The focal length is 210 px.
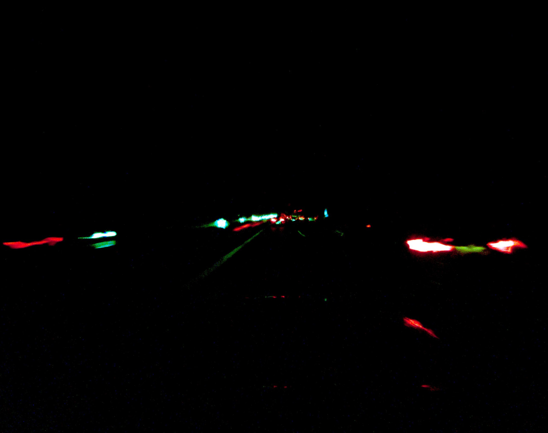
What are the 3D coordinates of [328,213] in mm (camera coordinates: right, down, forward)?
(15957, -564, 65209)

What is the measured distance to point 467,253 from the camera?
246 centimetres

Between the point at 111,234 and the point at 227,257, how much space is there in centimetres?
2435

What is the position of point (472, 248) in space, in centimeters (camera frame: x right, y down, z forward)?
(233, 39, 245)

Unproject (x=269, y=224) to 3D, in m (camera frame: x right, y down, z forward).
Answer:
(-1.17, 1.33, 29.69)

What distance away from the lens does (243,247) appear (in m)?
10.7

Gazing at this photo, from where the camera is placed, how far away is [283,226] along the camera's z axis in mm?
29701

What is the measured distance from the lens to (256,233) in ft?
61.1

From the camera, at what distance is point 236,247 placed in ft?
33.4

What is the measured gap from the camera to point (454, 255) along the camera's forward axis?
256 centimetres

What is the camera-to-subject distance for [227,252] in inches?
334

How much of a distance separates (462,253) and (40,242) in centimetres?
2087

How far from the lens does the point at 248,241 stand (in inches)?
501

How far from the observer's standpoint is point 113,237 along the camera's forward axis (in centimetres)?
2448
